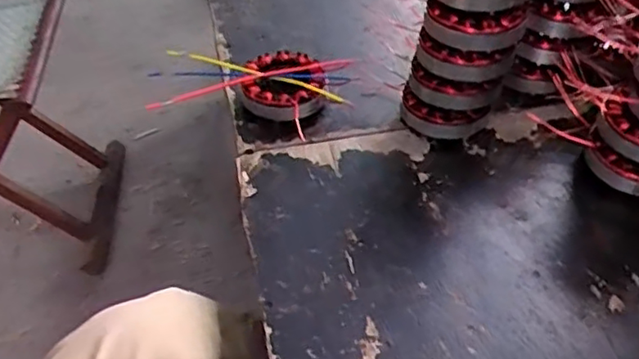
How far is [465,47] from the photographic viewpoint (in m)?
0.520

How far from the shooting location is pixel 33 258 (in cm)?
122.9

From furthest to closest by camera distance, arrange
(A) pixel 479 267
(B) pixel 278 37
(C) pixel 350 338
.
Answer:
(B) pixel 278 37 → (A) pixel 479 267 → (C) pixel 350 338

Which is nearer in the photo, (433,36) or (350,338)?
(350,338)

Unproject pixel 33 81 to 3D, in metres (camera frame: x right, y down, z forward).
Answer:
(-0.449, -0.154, 0.971)

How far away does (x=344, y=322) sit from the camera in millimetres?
449

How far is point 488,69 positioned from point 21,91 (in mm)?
758

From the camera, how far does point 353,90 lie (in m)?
0.628

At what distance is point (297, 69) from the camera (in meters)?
0.625

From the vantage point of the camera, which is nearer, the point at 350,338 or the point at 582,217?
the point at 350,338

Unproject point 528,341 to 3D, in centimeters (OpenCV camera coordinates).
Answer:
(15.5, 12.0, 44.0)

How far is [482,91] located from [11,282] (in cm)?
104.1

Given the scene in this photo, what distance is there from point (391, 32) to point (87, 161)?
1002 millimetres

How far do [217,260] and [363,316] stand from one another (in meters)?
0.822

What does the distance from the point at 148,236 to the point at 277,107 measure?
80.2 centimetres

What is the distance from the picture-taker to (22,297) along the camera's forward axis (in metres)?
1.177

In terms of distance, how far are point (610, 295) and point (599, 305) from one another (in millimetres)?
15

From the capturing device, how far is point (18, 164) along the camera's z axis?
1.389m

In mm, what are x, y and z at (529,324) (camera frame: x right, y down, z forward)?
(159, 110, 450)

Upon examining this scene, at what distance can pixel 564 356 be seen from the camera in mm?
433

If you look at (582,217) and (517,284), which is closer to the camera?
(517,284)

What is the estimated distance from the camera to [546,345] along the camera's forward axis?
1.436 ft

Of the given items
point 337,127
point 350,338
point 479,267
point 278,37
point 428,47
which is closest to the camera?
point 350,338
